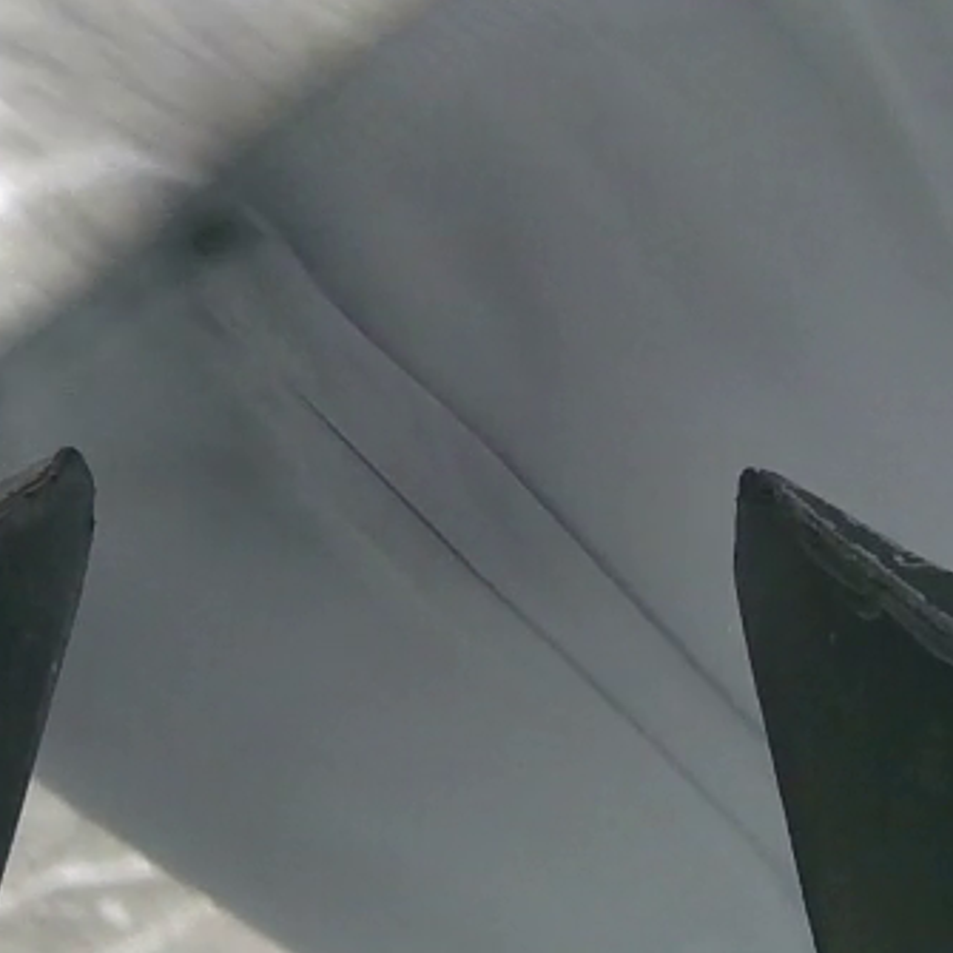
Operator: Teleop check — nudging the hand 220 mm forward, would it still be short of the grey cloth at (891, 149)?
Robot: Nope.
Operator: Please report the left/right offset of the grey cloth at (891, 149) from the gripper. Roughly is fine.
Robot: Right: 9 cm.
